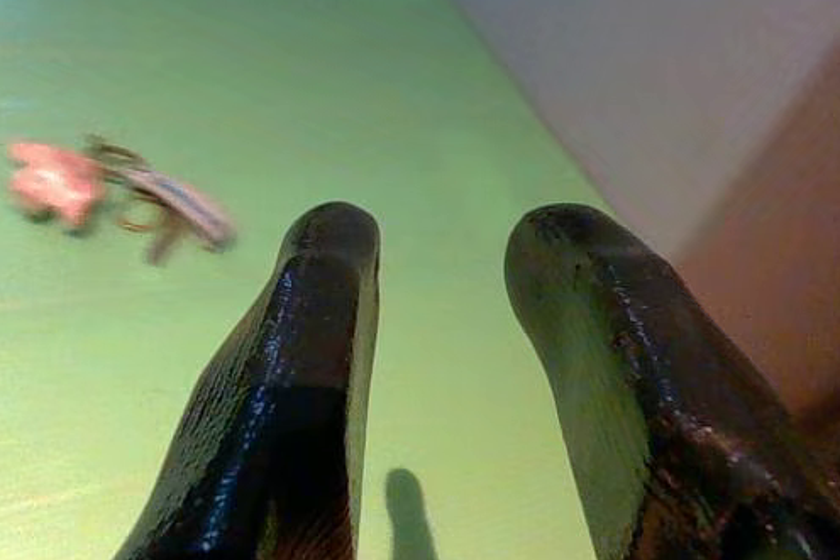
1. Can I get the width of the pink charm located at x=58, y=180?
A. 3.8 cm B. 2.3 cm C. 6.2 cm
A
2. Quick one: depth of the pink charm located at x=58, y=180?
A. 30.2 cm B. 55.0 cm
A
